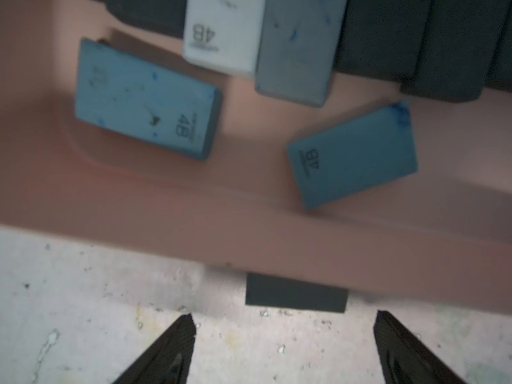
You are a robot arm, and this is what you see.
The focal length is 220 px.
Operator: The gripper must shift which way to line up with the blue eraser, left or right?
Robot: To bring the tool in line with the blue eraser, nudge it left.
